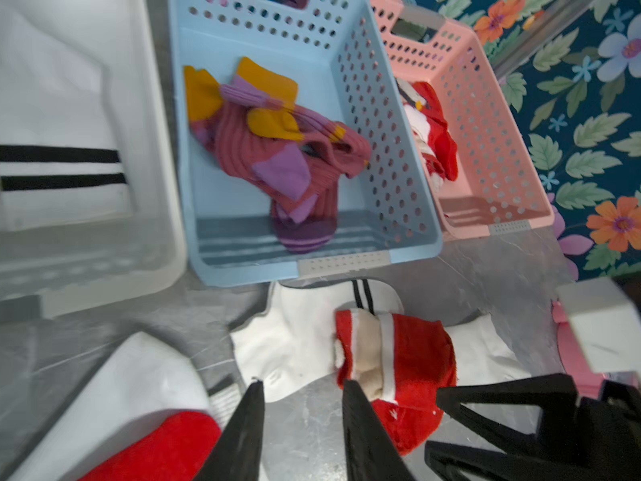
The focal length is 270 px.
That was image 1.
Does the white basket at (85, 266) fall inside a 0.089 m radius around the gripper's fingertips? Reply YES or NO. NO
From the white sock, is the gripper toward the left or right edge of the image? Right
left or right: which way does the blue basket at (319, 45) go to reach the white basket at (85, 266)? Left
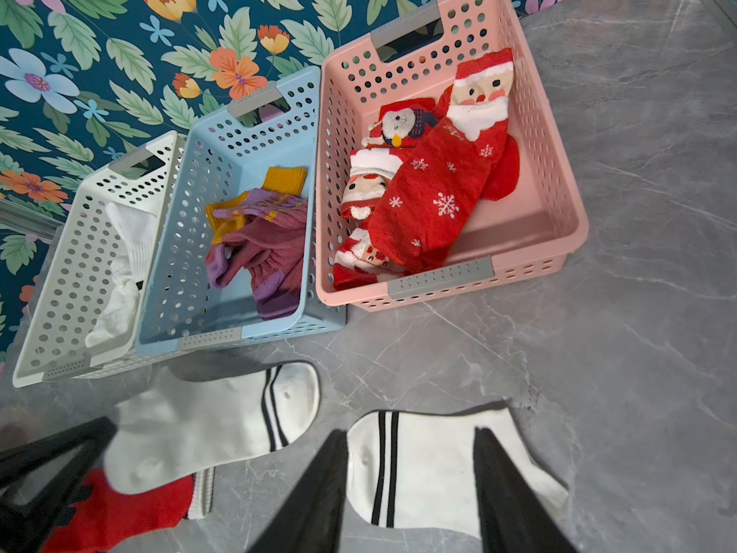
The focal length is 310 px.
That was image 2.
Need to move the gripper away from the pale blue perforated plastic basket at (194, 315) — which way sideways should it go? Right
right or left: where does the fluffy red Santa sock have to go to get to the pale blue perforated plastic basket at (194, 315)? Left
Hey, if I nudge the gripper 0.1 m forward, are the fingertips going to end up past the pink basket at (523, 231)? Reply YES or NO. NO
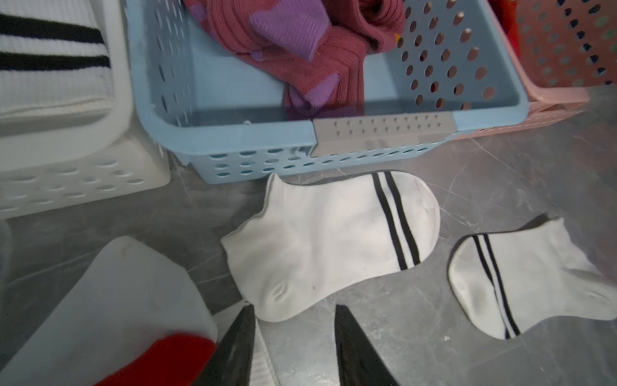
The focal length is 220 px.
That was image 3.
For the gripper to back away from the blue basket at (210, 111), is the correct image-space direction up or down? Down
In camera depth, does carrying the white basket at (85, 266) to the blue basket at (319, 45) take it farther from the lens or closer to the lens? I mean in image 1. Farther
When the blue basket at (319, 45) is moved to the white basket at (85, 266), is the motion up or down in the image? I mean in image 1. Down
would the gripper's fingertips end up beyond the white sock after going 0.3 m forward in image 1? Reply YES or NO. YES
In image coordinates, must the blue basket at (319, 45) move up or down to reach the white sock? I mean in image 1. Down
